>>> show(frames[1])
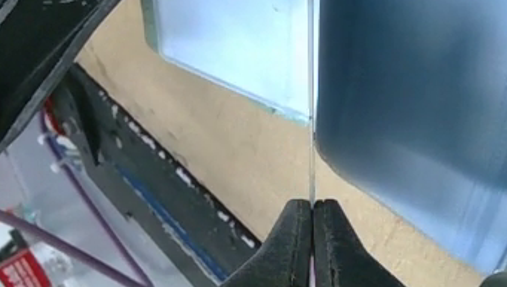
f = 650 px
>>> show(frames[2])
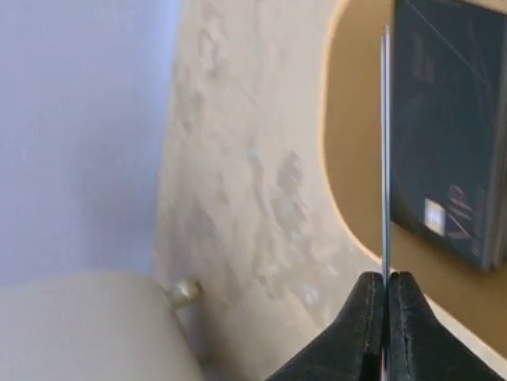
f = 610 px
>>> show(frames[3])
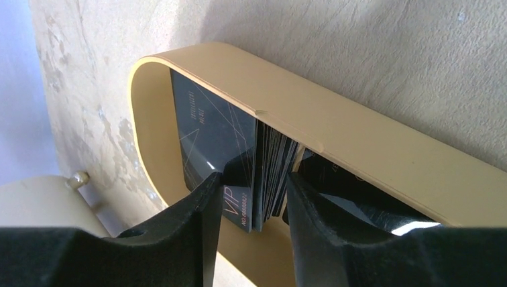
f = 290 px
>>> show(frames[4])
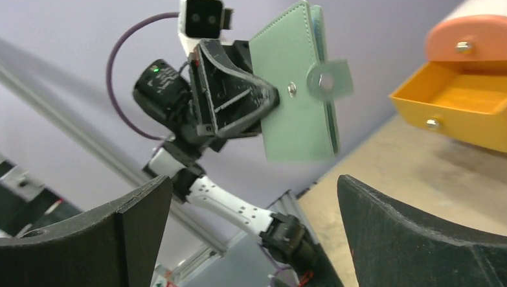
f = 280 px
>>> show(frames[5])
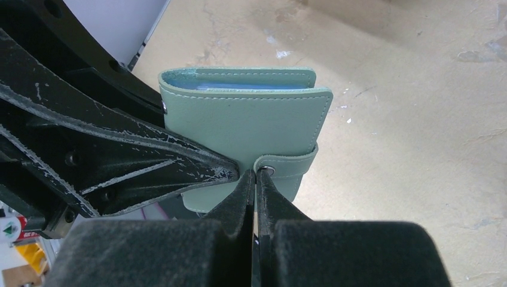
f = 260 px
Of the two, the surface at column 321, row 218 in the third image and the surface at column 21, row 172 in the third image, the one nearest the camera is the surface at column 321, row 218 in the third image.
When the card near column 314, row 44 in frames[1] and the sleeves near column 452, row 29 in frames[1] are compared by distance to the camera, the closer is the sleeves.
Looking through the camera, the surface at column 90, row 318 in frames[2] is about 20.2 inches away.
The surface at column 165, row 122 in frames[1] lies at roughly 13.5 inches from the camera.
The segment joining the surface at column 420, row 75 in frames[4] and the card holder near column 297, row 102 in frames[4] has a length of 19.6 inches.
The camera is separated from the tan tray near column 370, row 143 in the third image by 3.5 inches.
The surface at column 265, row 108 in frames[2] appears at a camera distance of 15.0 inches.
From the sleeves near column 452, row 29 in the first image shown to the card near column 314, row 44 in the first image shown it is 2.1 inches.
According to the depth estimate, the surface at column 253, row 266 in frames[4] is 30.5 inches from the camera.
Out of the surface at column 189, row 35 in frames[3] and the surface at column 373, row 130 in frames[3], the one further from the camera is the surface at column 189, row 35 in frames[3].
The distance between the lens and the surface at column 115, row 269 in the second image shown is 29.9 inches.
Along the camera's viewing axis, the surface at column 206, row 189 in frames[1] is 13.5 inches out.
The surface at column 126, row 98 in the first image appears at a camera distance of 14.8 inches.
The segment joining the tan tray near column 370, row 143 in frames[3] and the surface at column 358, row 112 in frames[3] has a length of 0.7 inches.
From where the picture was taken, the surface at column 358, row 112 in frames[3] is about 4.0 inches away.
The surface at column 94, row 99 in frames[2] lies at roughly 21.9 inches from the camera.
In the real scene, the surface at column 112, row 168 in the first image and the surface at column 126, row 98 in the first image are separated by 3.6 inches, point to point.
